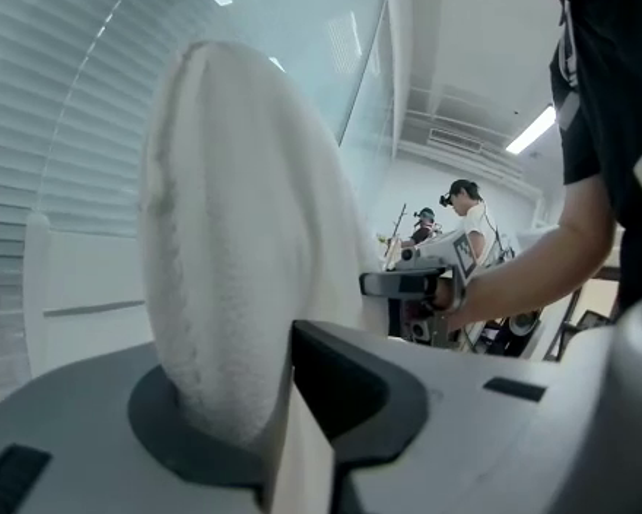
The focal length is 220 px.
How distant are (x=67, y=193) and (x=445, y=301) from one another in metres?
0.514

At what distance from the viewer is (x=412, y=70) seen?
2.400 m

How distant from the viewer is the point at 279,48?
386mm

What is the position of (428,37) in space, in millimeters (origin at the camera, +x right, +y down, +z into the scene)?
(1430, -2433, 1755)

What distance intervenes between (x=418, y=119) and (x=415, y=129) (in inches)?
8.01

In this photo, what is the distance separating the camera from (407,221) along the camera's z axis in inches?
156.59

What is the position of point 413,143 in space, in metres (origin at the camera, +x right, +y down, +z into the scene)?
(1.734, -1.934, 3.576)

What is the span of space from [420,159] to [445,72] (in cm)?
180.7

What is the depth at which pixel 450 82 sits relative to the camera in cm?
238.4

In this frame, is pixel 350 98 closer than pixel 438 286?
No

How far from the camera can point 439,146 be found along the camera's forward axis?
3.440 meters

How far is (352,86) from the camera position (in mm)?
875

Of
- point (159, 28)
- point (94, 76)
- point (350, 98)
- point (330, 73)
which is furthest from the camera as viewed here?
point (350, 98)

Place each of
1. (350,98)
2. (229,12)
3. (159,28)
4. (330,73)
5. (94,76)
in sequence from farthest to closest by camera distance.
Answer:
(350,98) → (330,73) → (229,12) → (159,28) → (94,76)

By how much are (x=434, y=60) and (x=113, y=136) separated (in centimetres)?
349.2

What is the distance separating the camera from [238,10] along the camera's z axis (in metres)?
0.237

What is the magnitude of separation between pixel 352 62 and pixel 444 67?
2.580 m

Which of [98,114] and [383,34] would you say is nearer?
[98,114]

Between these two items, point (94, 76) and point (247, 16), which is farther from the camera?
point (247, 16)

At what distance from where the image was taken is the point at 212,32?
226 mm

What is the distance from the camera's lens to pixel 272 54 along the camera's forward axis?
1.237ft

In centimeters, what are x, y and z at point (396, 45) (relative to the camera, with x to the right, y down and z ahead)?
(68.8, -158.3, 124.8)

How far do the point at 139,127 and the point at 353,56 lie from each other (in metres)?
0.996
